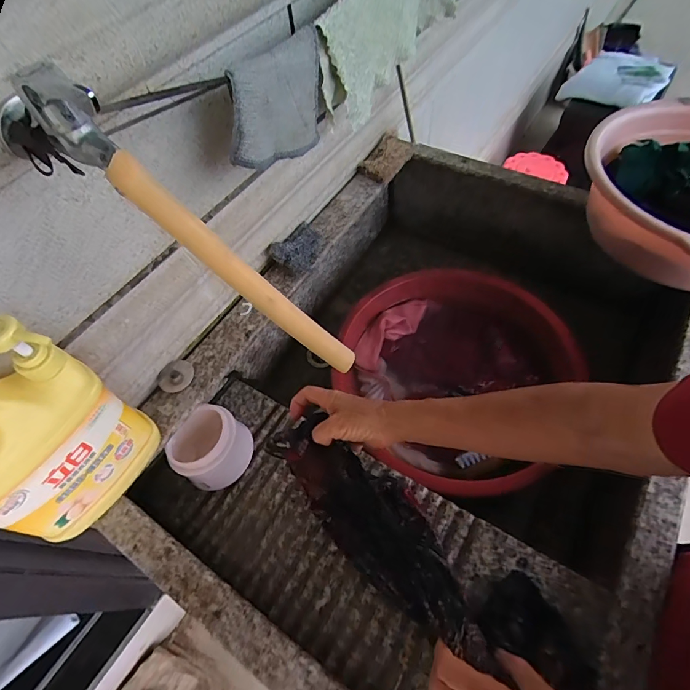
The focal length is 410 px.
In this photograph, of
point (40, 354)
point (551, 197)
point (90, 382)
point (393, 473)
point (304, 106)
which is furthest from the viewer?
point (551, 197)

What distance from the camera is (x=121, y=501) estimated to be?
479 millimetres

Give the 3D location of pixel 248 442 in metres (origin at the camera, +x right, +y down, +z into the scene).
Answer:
(-0.136, 0.137, 0.585)

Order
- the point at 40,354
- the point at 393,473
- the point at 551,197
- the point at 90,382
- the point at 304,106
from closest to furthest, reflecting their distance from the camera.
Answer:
1. the point at 40,354
2. the point at 90,382
3. the point at 304,106
4. the point at 393,473
5. the point at 551,197

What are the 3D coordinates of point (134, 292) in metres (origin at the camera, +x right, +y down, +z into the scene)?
(-0.232, -0.059, 0.446)

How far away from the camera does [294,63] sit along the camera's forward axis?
1.322 ft

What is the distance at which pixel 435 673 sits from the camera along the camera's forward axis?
36.2cm

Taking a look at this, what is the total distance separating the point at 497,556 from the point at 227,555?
32.2cm

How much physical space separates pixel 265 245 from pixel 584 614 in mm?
580

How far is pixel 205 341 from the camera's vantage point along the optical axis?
1.918 ft

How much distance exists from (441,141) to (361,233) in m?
1.53

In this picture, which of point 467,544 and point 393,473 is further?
point 393,473

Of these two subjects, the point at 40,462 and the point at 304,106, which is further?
the point at 304,106

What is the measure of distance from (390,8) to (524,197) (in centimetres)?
36.8

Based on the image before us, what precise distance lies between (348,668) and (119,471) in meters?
0.31

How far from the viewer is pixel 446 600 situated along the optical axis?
392 mm

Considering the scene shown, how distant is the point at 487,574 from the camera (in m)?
0.45

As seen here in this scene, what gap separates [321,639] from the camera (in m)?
0.45

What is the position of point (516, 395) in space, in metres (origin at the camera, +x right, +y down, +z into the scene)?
(0.162, 0.047, 0.385)

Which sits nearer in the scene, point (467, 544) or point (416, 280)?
point (467, 544)

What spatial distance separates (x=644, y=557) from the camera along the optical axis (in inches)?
16.18

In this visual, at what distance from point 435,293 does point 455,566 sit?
1.430ft

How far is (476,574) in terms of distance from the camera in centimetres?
45.4
